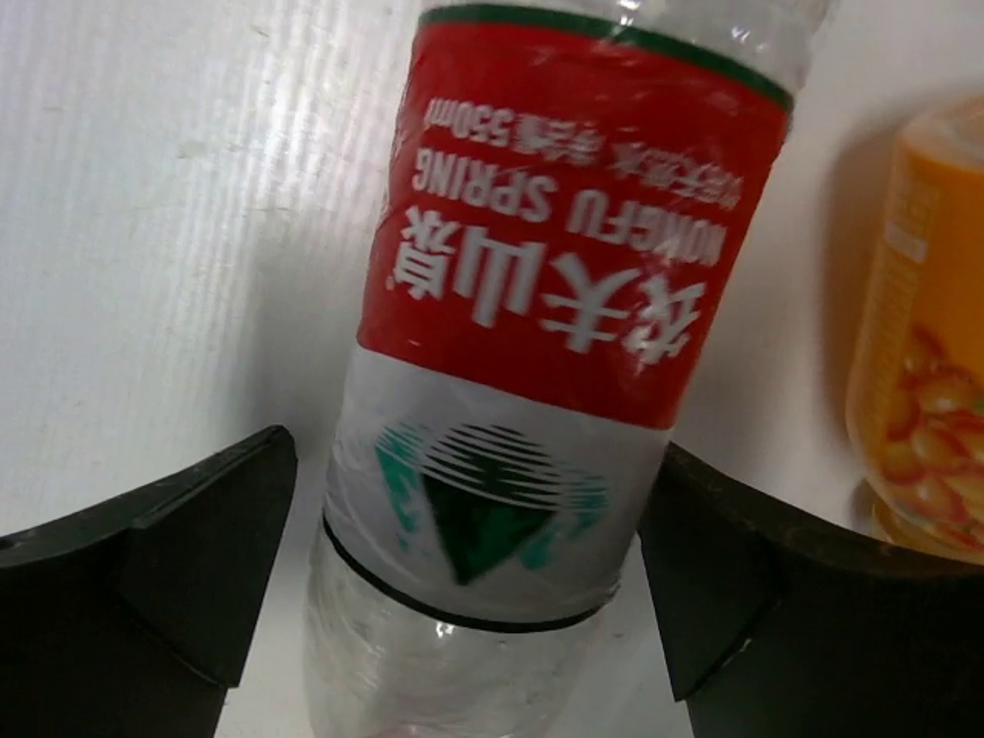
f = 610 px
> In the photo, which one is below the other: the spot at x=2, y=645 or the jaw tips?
the spot at x=2, y=645
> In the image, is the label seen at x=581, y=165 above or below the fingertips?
above
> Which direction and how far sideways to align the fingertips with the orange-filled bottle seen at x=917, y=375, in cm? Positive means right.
+9.0
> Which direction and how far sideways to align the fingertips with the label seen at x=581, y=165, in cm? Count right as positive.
+1.8
